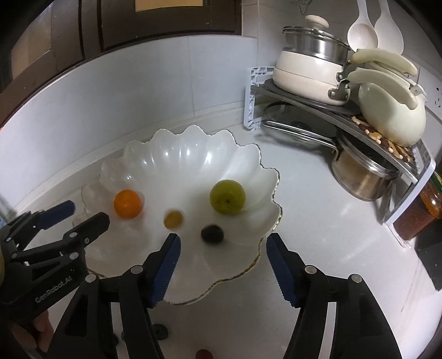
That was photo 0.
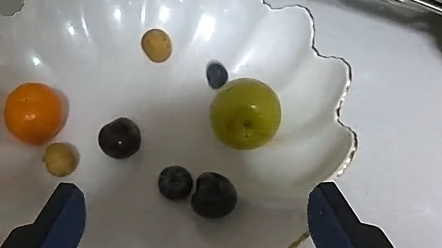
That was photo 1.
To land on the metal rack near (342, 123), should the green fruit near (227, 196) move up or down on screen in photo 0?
up
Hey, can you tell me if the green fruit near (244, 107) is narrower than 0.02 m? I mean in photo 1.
no
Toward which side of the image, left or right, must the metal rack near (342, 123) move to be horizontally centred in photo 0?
left
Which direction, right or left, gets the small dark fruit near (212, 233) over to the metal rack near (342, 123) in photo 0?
right
